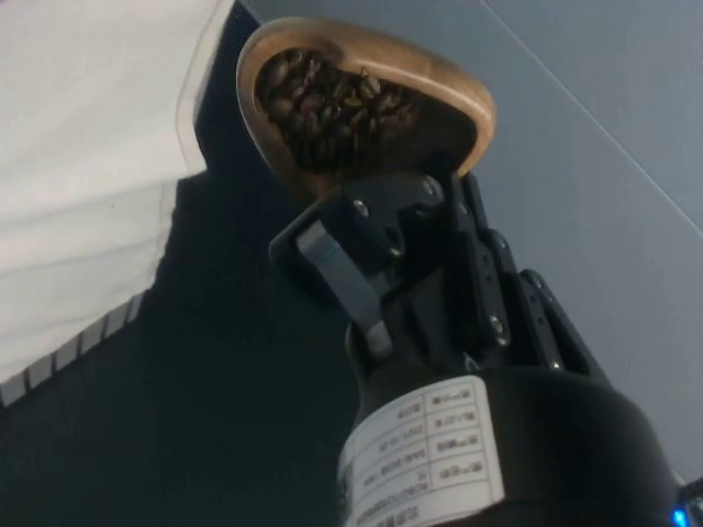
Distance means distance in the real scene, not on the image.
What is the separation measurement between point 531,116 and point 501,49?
4.63 inches

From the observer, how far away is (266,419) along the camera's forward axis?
1.05 meters

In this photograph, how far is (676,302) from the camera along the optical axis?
1122 millimetres

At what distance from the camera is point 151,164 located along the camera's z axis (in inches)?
22.71

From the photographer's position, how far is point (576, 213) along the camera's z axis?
1.14 m

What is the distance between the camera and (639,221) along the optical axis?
3.550ft

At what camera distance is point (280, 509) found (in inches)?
39.74

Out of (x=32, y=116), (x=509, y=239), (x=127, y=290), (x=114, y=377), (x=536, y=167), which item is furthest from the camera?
(x=509, y=239)

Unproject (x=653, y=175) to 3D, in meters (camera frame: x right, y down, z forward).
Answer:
(0.458, -0.154, 1.032)

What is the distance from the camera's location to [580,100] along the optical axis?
40.98 inches

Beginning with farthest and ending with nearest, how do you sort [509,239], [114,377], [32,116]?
1. [509,239]
2. [114,377]
3. [32,116]

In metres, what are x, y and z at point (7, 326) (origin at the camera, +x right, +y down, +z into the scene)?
(-0.352, 0.052, 0.685)

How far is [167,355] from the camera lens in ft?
3.38

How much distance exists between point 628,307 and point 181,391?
2.537ft

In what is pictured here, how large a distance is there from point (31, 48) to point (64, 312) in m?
0.46

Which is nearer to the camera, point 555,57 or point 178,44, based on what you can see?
point 178,44

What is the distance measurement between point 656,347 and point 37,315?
1.00 metres

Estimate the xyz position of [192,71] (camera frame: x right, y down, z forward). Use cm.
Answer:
(-12.8, -16.2, 53.5)

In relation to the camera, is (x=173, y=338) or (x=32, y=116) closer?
(x=32, y=116)

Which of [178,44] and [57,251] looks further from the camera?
[57,251]

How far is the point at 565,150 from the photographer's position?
109.7cm

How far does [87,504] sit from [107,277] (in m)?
0.35

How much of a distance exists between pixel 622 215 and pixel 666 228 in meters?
0.07
